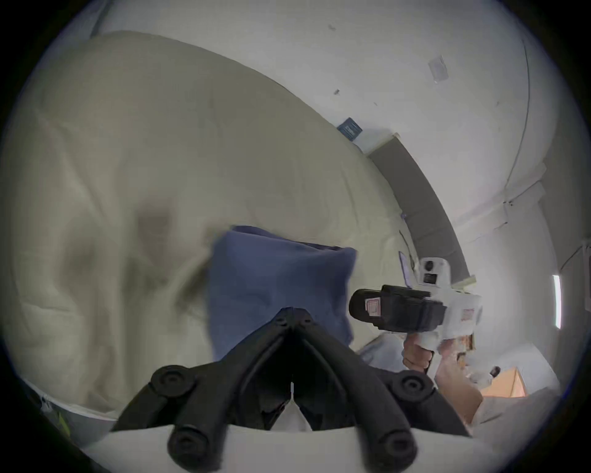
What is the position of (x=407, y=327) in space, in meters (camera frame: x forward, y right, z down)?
(0.149, 0.121, 0.098)

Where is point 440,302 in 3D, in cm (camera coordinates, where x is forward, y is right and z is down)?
(15.0, 16.8, 7.6)

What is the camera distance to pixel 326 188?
0.434m

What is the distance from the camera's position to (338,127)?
42.55 inches

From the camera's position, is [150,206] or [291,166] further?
[291,166]

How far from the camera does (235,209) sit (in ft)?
0.720

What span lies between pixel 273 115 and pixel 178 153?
0.357 meters

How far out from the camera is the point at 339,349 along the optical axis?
0.215ft

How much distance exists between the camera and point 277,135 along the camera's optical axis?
1.256ft

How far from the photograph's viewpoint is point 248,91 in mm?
405

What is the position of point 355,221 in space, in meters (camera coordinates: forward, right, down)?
(0.482, 0.172, -0.046)

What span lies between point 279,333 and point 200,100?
1.356ft

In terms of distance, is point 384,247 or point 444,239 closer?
point 384,247

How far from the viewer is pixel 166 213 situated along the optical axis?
154 millimetres

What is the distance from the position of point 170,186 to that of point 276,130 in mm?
325

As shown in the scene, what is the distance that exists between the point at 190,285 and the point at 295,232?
178mm

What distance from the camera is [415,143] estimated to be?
1236mm

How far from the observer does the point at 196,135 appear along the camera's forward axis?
21.5 centimetres

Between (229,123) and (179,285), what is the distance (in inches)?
11.97

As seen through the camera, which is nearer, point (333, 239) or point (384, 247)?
point (333, 239)

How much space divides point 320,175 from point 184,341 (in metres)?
0.446

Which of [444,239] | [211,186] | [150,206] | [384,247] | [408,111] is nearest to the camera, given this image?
[150,206]

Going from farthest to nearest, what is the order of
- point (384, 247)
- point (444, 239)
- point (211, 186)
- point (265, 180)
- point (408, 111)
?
point (408, 111), point (444, 239), point (384, 247), point (265, 180), point (211, 186)
